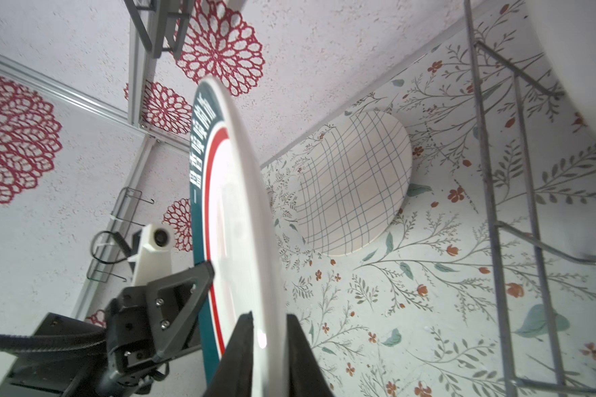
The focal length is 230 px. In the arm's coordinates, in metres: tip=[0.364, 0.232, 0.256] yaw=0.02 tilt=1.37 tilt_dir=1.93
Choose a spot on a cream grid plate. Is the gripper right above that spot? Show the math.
Cream grid plate: pixel (354, 183)
Where the gripper would land: (522, 373)
Offset right in the image ≈ -0.083 m
Offset up in the image ≈ 0.267 m
Image right, in the arm's axes = (cos(yaw), sin(yaw)) = (cos(0.02), sin(0.02)) = (1.000, 0.020)
Image up, in the arm's axes = (-sin(yaw), cos(yaw)) = (-0.020, 1.000)
Move = offset right × image right + offset up × image up = -0.083 × (1.000, 0.020) + 0.267 × (-0.020, 1.000) = (-0.088, 0.265) m
Goal = tip + move = (0.364, 0.232) + (-0.088, 0.265) = (0.276, 0.497) m
Length of the move = √((-0.088)² + 0.265²) = 0.279 m
Lined up (within 0.02 m)? 0.279 ≥ 0.02, so no
